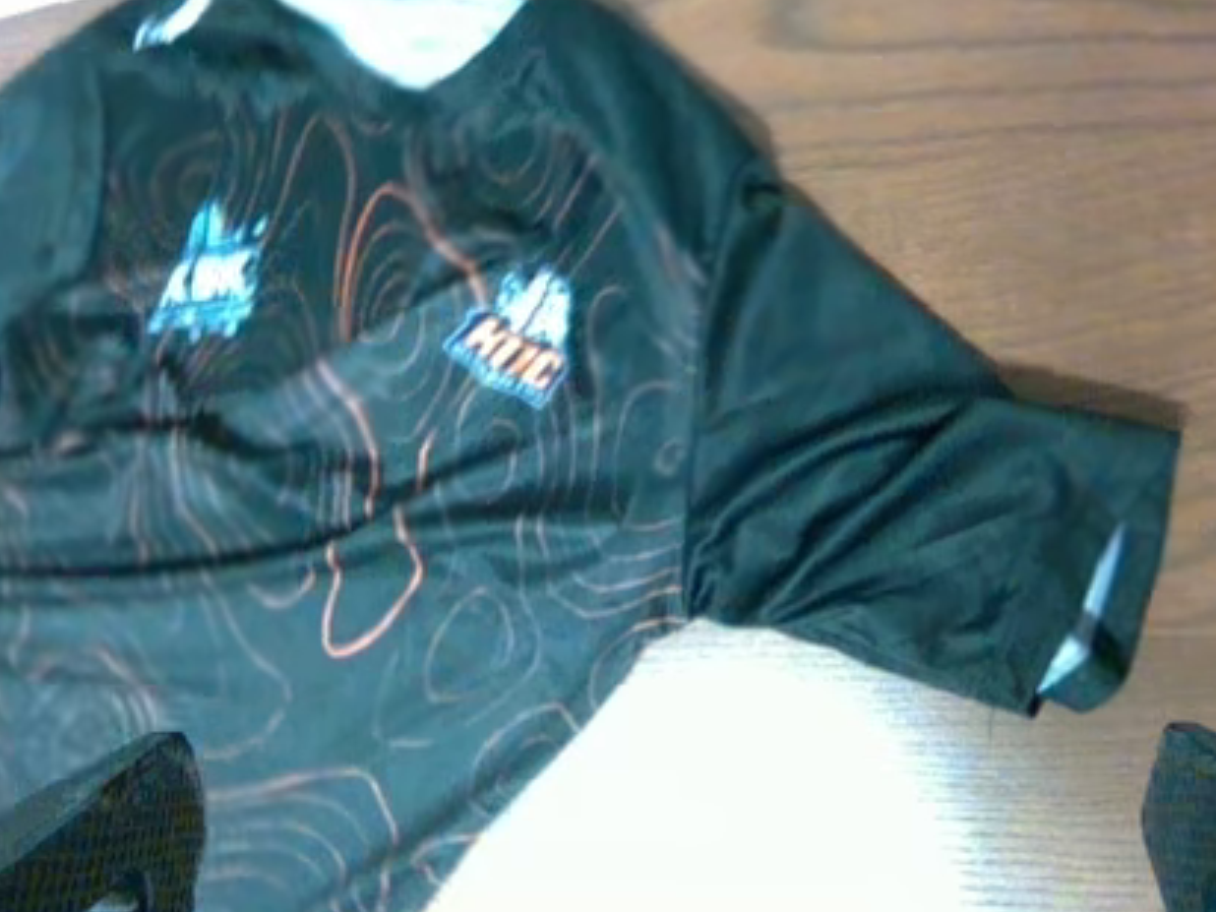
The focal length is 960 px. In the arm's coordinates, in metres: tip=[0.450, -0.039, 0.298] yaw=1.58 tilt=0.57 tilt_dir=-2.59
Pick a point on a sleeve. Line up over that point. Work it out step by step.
Sleeve: pixel (928, 517)
Where the gripper would land: (909, 581)
Offset right in the picture: about 0.007 m
Offset up in the picture: about 0.026 m
Picture right, in the arm's axes = (cos(yaw), sin(yaw)) = (cos(1.58), sin(1.58)) = (-0.009, 1.000)
Picture up, in the arm's axes = (-sin(yaw), cos(yaw)) = (-1.000, -0.009)
Move = offset right * picture right + offset up * picture up = 0.007 * (-0.009, 1.000) + 0.026 * (-1.000, -0.009) = (-0.026, 0.007) m
Goal = tip + move = (0.450, -0.039) + (-0.026, 0.007) = (0.424, -0.032) m
Length of the move = sqrt((-0.026)^2 + 0.007^2) = 0.027 m
Lined up before the move (within 0.02 m)? 0.027 >= 0.02, so no
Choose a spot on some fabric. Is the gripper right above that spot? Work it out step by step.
Fabric: pixel (402, 388)
Where the gripper would land: (909, 581)
Offset right in the picture: about -0.241 m
Offset up in the picture: about 0.086 m
Picture right, in the arm's axes = (cos(yaw), sin(yaw)) = (cos(1.58), sin(1.58)) = (-0.009, 1.000)
Picture up, in the arm's axes = (-sin(yaw), cos(yaw)) = (-1.000, -0.009)
Move = offset right * picture right + offset up * picture up = -0.241 * (-0.009, 1.000) + 0.086 * (-1.000, -0.009) = (-0.084, -0.242) m
Goal = tip + move = (0.450, -0.039) + (-0.084, -0.242) = (0.366, -0.281) m
Length of the move = sqrt((-0.084)^2 + (-0.242)^2) = 0.256 m
Lined up (within 0.02 m)? 0.256 >= 0.02, so no
